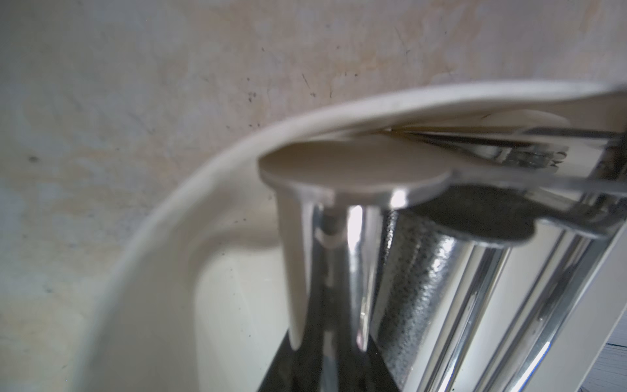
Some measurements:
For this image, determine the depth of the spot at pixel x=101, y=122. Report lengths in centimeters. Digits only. 7.6
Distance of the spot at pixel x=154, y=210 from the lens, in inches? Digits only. 3.6
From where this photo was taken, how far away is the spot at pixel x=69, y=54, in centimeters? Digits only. 6.8
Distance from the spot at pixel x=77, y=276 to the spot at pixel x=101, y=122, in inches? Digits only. 2.3
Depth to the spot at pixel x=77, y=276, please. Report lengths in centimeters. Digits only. 8.8
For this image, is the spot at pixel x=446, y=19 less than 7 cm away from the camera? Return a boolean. false
